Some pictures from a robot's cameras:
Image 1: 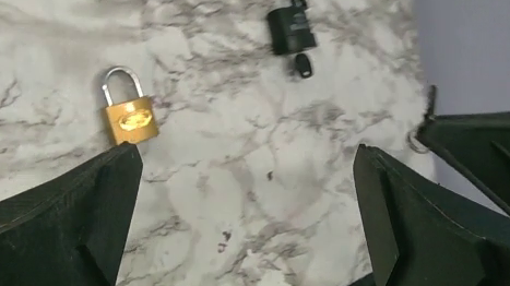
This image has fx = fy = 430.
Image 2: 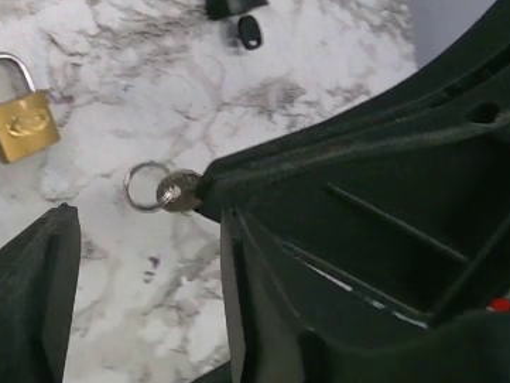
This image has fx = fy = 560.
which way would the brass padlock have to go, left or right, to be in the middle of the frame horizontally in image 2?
right
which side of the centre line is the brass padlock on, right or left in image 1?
left
